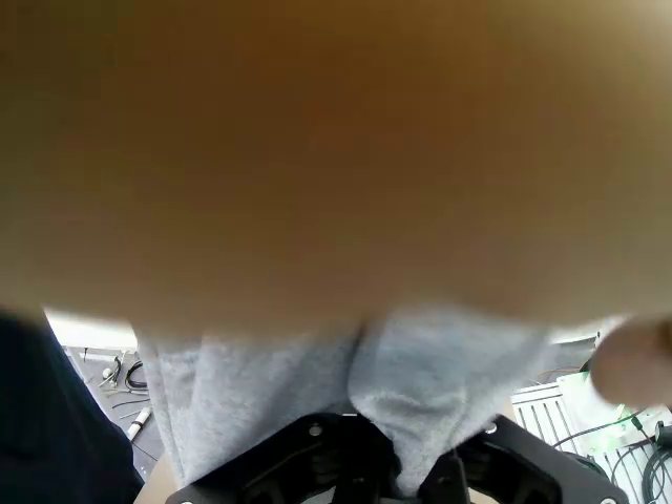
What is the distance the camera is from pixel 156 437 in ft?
5.64

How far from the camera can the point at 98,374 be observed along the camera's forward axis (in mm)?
2248

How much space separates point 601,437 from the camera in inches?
20.94

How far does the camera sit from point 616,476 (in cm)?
45.8

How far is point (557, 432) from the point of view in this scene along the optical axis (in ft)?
1.97

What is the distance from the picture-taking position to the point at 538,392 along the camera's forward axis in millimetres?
719

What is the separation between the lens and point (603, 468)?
48.2 centimetres

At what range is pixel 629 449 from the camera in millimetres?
493

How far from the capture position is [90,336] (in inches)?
41.32
